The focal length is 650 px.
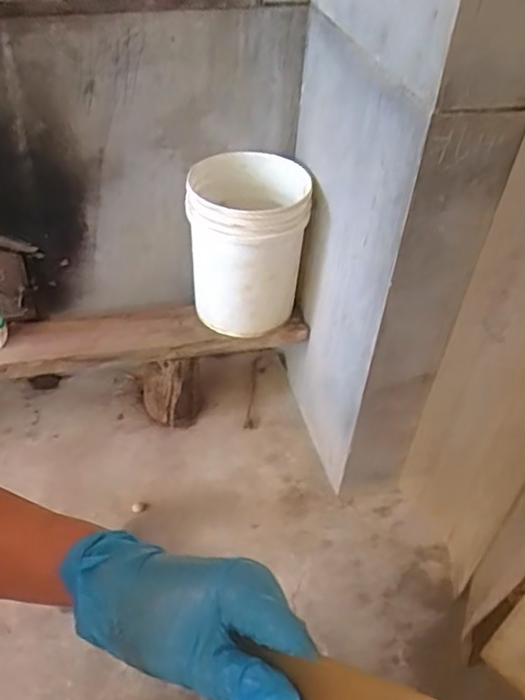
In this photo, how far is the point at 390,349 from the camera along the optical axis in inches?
57.35

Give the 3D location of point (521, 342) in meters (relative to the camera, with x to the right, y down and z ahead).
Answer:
(0.472, -0.010, 1.224)

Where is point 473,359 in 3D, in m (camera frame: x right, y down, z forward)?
(0.432, 0.024, 1.369)

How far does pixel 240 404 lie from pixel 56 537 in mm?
1720

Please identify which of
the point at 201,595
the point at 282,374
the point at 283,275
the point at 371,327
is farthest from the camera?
the point at 282,374

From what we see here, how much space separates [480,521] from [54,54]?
141.5 centimetres

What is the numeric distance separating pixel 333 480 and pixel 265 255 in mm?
641

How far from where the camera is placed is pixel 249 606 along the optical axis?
0.901ft

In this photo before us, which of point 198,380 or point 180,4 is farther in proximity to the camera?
point 198,380

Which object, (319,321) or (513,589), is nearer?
(513,589)

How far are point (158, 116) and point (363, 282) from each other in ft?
2.490

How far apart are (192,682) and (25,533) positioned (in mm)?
127

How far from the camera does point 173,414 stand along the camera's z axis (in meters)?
1.960

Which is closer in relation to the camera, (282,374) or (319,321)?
(319,321)

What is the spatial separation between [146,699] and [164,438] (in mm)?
770

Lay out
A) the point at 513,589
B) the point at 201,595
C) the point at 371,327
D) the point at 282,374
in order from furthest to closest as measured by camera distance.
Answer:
the point at 282,374 > the point at 371,327 > the point at 513,589 > the point at 201,595

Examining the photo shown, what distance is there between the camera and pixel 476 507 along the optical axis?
152.7 centimetres

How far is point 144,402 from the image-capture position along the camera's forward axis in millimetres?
1974

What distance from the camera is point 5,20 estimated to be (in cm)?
136.7

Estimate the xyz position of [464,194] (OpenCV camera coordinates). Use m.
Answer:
(0.364, -0.279, 1.227)

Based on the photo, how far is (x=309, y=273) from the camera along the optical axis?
1.663m

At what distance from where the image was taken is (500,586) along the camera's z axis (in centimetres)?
127.5

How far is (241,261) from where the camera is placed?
160.2 cm
